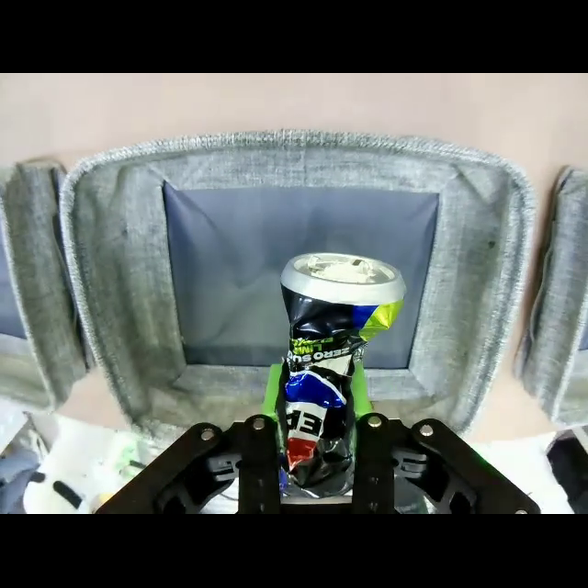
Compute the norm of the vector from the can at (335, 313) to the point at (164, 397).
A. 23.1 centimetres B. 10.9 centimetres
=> A
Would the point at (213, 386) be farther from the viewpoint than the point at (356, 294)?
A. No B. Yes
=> B
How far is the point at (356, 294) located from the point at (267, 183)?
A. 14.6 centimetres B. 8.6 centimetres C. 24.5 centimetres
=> A
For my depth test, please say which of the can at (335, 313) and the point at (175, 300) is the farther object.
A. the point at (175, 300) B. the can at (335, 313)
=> A
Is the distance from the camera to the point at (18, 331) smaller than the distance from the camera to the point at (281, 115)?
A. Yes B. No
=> B
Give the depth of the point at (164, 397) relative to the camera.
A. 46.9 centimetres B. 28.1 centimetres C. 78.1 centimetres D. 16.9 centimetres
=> B
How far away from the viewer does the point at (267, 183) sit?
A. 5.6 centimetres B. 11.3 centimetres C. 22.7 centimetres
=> C
